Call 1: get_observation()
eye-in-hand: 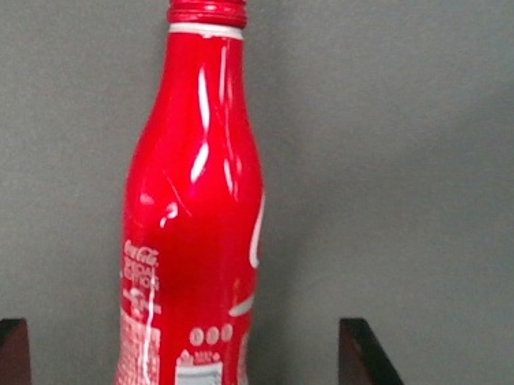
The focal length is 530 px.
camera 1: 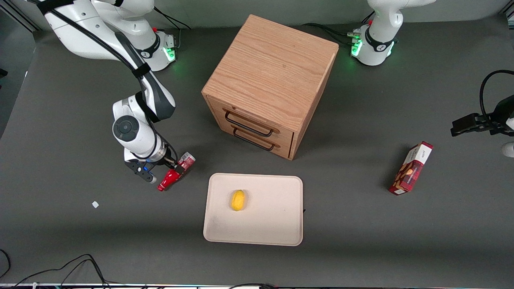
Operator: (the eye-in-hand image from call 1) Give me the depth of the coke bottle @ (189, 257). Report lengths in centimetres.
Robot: 17.4
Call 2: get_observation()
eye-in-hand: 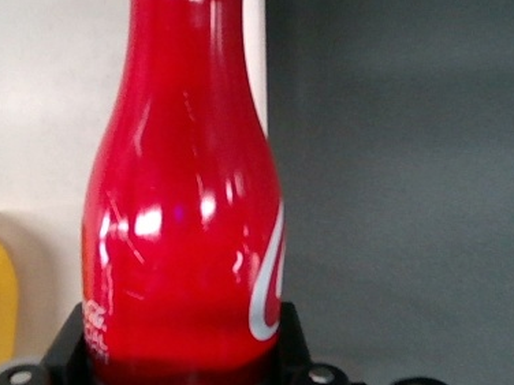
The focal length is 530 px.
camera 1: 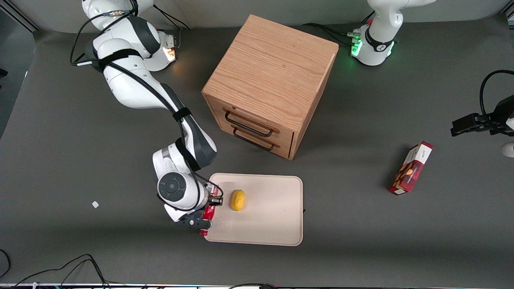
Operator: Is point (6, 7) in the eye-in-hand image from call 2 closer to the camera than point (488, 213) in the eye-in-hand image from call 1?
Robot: Yes
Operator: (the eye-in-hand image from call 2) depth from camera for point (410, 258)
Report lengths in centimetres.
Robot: 22.7
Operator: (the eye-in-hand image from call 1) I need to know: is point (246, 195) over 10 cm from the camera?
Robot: Yes
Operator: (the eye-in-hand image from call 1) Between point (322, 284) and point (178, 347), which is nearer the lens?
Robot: point (178, 347)
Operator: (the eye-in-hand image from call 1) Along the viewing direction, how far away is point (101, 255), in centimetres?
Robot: 22.4
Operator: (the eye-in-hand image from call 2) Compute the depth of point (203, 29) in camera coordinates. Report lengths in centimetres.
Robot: 10.8
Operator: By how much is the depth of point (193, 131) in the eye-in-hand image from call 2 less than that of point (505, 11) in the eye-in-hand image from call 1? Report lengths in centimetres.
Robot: 10.7
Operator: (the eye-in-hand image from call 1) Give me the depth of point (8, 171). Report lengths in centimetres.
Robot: 21.3
